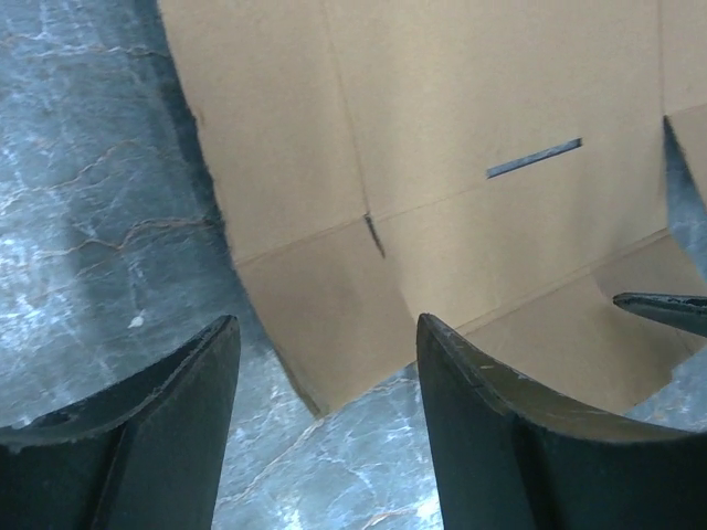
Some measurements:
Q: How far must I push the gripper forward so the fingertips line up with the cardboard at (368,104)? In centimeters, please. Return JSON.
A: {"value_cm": 8.2}
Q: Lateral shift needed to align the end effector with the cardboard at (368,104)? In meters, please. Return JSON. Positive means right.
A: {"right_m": 0.016}
